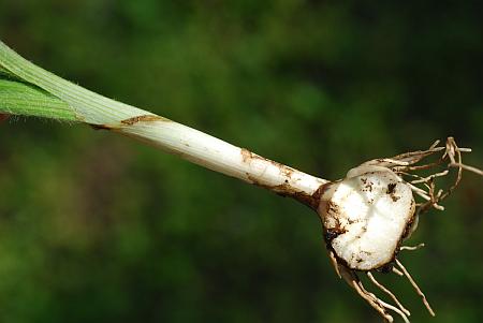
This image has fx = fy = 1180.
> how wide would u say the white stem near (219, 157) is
0.4 cm
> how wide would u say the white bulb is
1.3 cm
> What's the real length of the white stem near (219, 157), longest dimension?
3.3 cm
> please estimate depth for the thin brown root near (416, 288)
17.1 cm
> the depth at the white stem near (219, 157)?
17.0 cm
